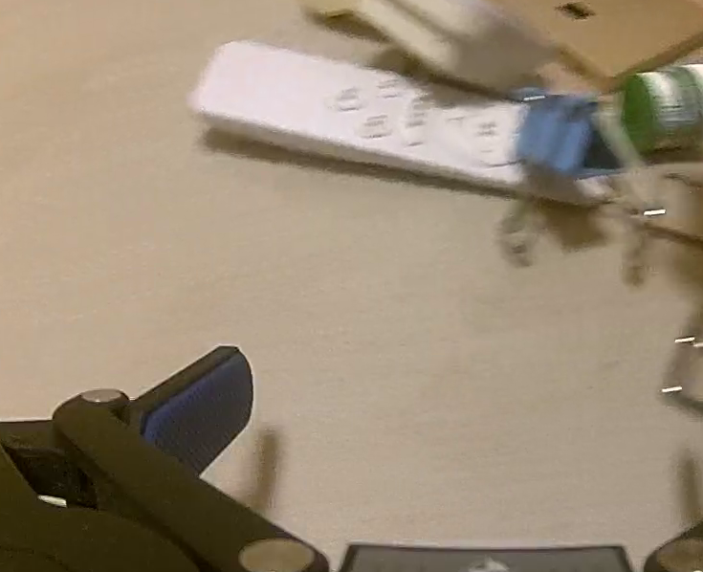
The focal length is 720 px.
distance from camera to pixel (340, 116)?
Looks like 23.7 cm.
I'd like the distance from the camera to the blue binder clip seen at (555, 140).
I'd say 20.5 cm.
Checking: how far is pixel (75, 429) from my camera right now?
It's about 9.2 cm away.
closest to cam between the green-labelled bottle seen at (665, 111) and the flat gold box seen at (593, 15)?
The green-labelled bottle is closest.
What distance separates the white remote seen at (354, 116) from the camera?
Somewhere near 23.7 cm.
Quick one: pixel (385, 527) or the white plug light seen at (430, 20), which is farther out from the camera?
The white plug light seen at (430, 20) is farther.
what is distance of pixel (502, 482) to the camera
About 17.8 cm.
